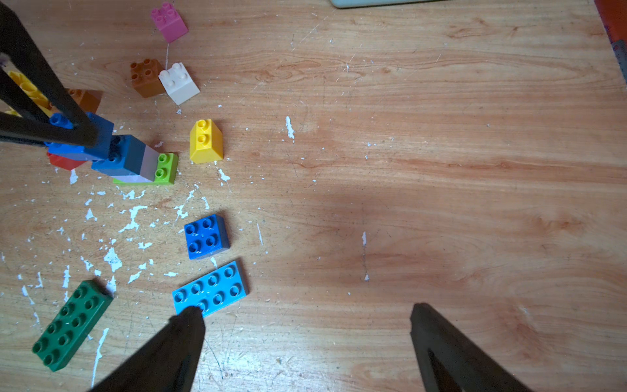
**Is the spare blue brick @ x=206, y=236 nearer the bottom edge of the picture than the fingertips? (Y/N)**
N.

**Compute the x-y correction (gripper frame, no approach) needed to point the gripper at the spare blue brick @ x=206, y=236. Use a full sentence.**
It's 9.6 cm left and 4.1 cm down in the gripper's frame.

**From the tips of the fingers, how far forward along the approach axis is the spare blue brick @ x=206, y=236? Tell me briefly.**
Roughly 10.5 cm.

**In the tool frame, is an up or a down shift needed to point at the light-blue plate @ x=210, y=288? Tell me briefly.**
You'd move down.

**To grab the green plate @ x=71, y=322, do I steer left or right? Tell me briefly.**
Left, as far as I can tell.

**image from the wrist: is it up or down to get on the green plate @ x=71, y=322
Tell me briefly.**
In the picture, down.

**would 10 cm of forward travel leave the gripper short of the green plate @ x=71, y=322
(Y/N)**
N

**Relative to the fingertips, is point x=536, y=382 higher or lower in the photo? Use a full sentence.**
Point x=536, y=382 is lower in the photo.

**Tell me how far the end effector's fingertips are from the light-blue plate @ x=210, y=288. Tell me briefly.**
Distance is 14.5 cm.

